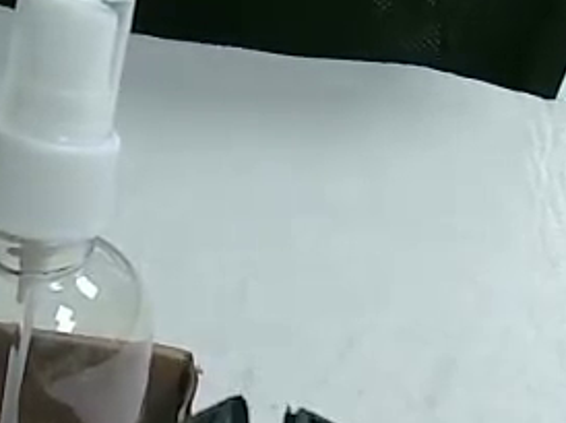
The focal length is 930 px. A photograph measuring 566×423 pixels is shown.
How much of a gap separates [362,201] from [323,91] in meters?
0.08

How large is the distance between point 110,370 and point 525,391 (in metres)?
0.17

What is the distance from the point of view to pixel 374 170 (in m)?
0.39

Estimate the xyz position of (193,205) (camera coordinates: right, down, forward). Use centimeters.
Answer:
(-3.4, -0.2, 35.3)

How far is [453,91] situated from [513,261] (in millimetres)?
121

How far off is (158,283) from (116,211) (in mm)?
43

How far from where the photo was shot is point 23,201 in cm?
14.9

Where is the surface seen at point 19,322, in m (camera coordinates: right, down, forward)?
(-0.045, 0.019, 0.160)

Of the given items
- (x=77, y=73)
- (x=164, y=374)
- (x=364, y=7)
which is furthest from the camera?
(x=364, y=7)

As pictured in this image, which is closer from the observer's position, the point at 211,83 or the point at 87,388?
the point at 87,388

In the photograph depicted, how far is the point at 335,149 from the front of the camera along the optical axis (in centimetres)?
39.5

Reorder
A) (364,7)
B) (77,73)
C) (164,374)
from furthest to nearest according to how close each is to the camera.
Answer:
(364,7) > (164,374) > (77,73)

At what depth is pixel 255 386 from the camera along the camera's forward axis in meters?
0.28

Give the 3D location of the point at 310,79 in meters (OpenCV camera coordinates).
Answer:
(0.013, -0.061, 0.438)

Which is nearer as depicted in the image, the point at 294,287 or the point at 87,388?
the point at 87,388

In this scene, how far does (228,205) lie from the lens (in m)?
0.36

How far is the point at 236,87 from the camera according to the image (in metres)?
0.42

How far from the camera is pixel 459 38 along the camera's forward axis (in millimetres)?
565

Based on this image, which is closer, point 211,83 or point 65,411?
point 65,411

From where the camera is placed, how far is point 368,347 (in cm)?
30.2

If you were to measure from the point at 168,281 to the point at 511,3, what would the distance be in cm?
31.8

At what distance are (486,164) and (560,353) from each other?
0.11 metres

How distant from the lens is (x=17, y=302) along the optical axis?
15.9 cm
